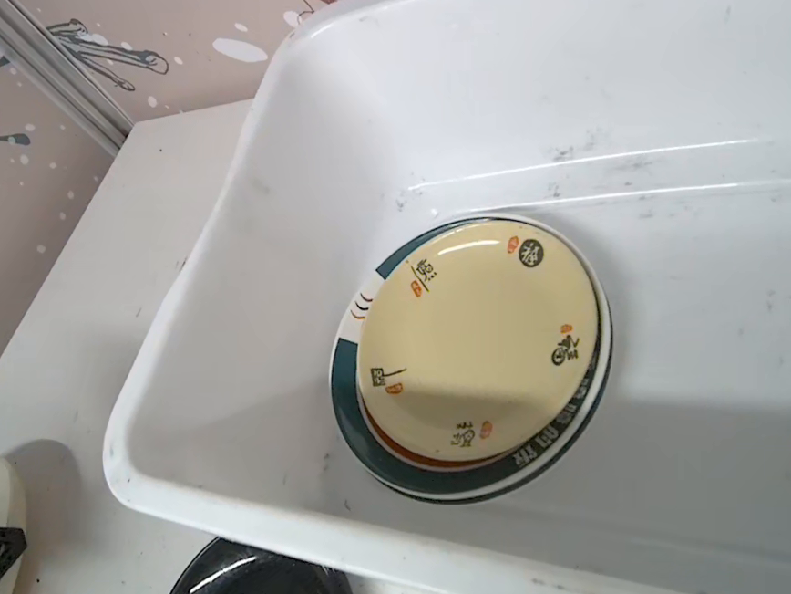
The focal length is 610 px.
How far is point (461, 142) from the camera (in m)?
0.45
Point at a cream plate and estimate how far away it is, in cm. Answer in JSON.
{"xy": [480, 333], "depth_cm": 38.3}
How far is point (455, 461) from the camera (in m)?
0.34
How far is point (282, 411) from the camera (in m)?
0.39
